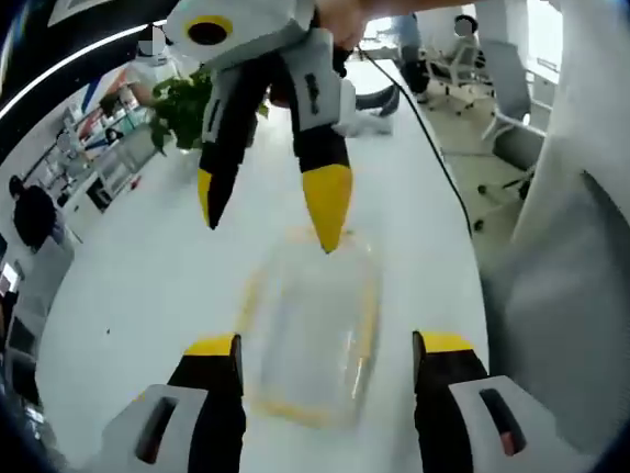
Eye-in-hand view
The spot at pixel 223,223 and the spot at pixel 339,380: which one is nearer to the camera? Tell me briefly.
Answer:
Should be the spot at pixel 339,380.
Is the camera closer to the spot at pixel 265,145 than to the spot at pixel 288,74?
Answer:
No.
Camera-to-spot at pixel 209,334 range, in mm? Tell me briefly.
Answer:
259 mm.
what is distance of the spot at pixel 131,157 to the camera
(in mm) Tell me briefly.
Answer:
The spot at pixel 131,157 sits about 1950 mm away.
Estimate the distance between the camera and the spot at pixel 314,56. (in mm) Tell me briefly.
Answer:
Depth: 93 mm.
